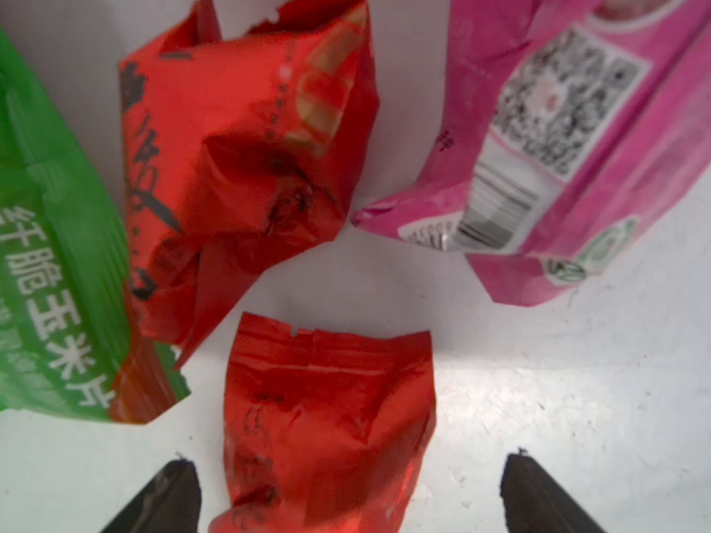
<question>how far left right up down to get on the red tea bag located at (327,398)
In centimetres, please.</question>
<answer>Left 0.1 centimetres, up 1.1 centimetres</answer>
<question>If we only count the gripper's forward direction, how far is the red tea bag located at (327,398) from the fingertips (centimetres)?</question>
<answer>1.0 centimetres</answer>
